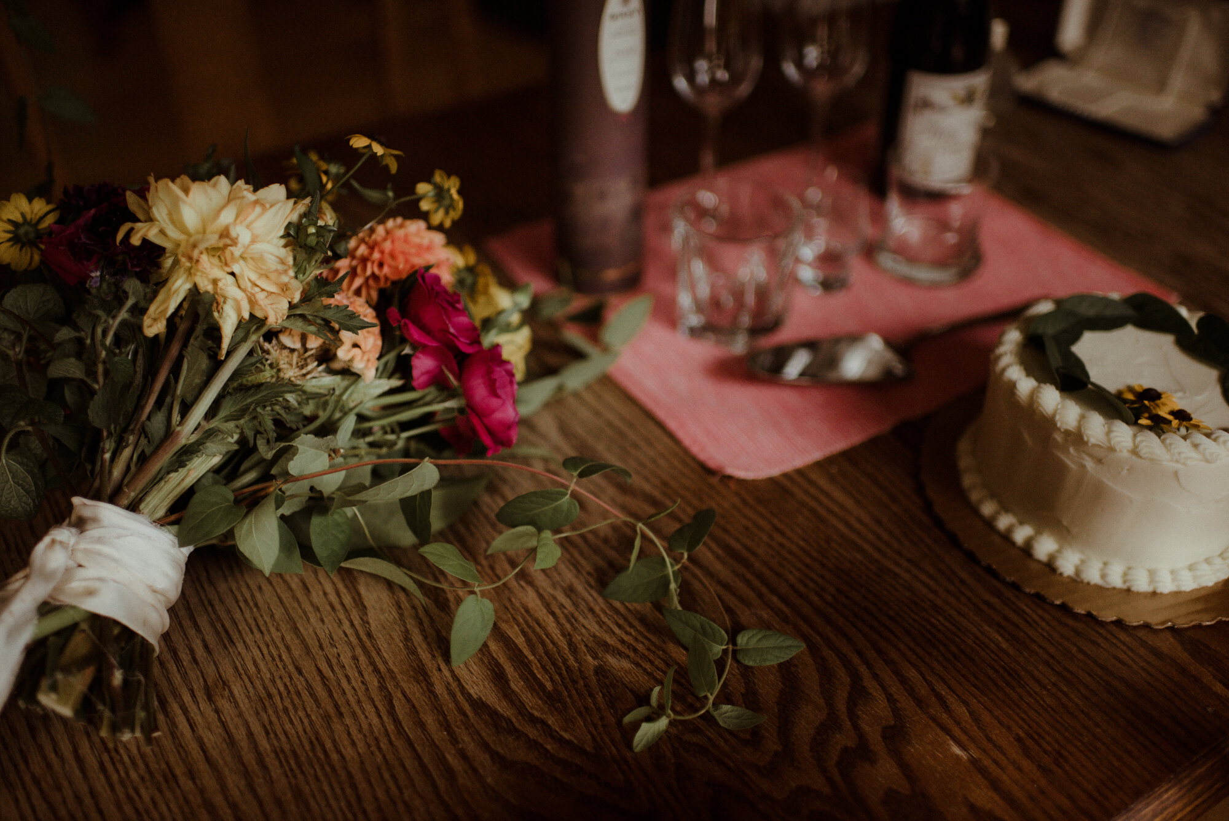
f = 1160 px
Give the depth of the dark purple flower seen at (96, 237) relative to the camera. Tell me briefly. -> That's 50.6 cm.
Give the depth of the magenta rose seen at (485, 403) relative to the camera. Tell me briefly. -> That's 55.4 cm.
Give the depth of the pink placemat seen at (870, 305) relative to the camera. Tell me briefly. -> That's 77.1 cm.
